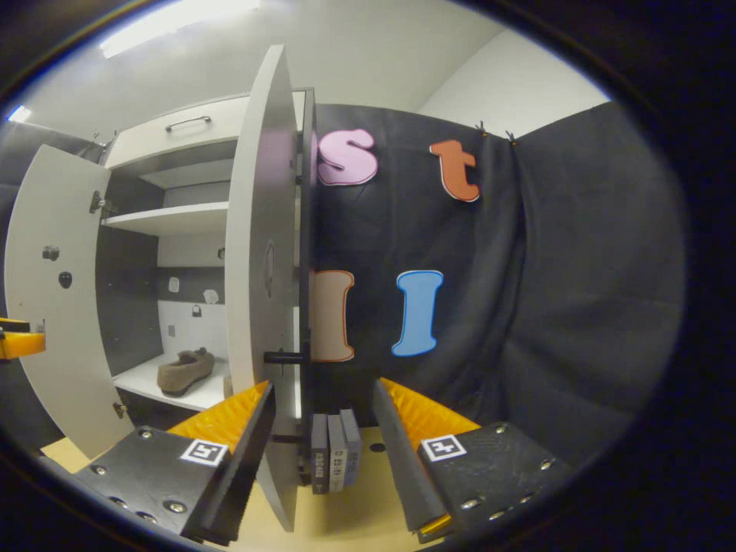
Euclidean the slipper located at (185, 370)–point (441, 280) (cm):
75.7
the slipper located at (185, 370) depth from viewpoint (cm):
39.5
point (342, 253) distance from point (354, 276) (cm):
8.1
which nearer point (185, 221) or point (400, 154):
point (185, 221)
